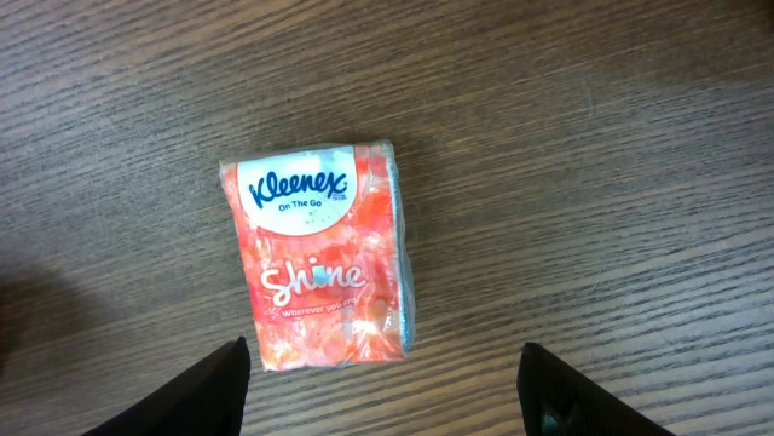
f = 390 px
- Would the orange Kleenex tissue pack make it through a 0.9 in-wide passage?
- Nope
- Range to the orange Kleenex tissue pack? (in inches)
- Approx. 4.9 in
